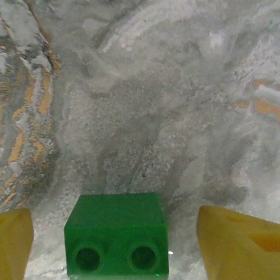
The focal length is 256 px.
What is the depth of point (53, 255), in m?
0.11
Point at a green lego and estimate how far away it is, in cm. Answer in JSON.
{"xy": [117, 231], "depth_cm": 7.6}
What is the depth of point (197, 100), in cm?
10.1
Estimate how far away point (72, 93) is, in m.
0.10
